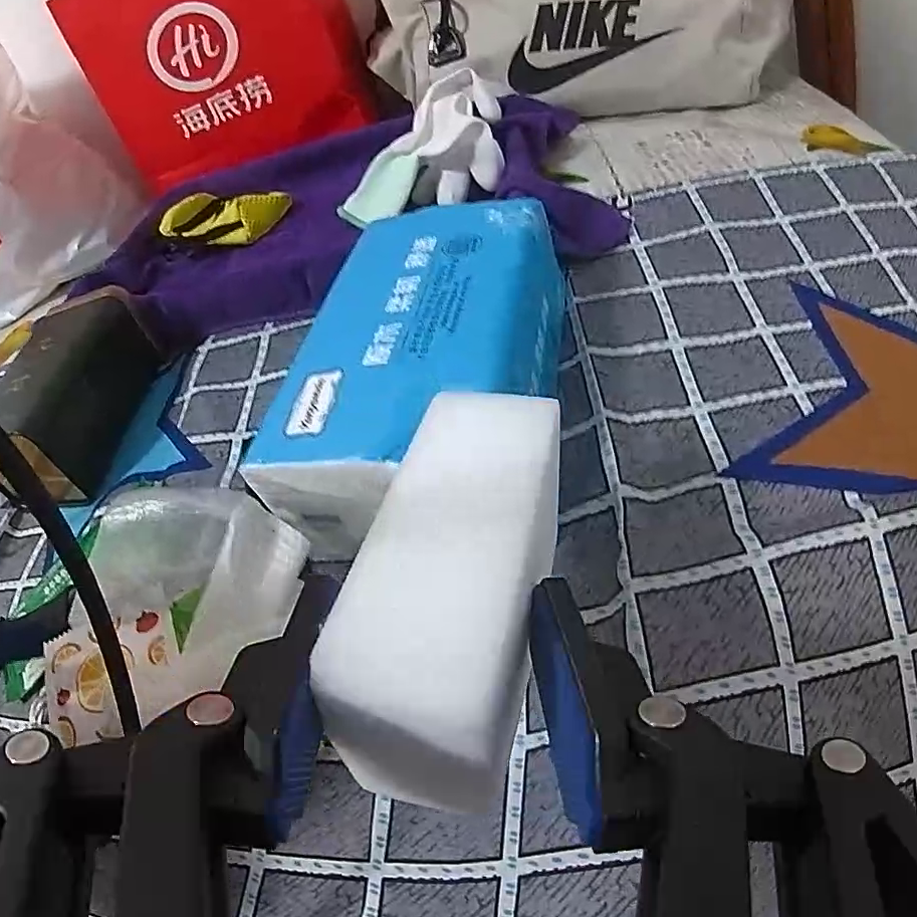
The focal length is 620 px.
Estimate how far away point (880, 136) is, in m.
0.343
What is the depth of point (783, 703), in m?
0.138
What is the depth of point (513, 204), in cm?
25.9
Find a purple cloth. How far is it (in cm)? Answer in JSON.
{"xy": [193, 295], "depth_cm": 34.6}
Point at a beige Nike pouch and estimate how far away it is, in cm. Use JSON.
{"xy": [606, 14], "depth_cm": 38.0}
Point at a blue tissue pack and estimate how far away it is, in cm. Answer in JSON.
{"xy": [438, 299], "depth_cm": 21.8}
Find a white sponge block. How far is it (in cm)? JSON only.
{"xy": [422, 658], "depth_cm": 8.9}
